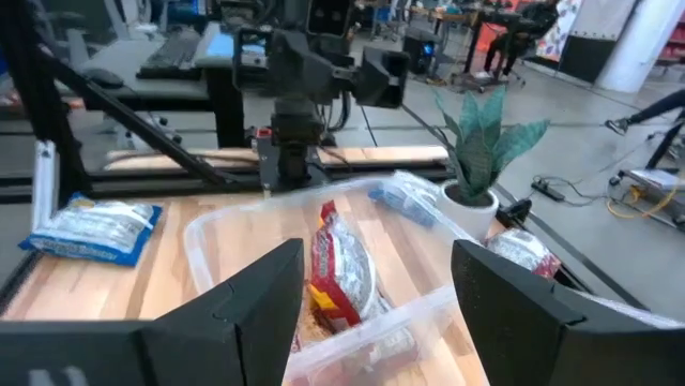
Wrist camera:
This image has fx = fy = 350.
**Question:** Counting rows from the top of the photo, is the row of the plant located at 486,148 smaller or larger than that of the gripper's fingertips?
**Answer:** smaller

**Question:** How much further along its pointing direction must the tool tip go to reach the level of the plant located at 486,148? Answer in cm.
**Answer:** 39.6

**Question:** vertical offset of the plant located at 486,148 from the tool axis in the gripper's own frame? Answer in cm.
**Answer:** 5.6 down

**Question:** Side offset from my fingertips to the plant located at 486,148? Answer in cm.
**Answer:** 18.8 to the right

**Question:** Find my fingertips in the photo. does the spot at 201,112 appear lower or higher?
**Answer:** higher

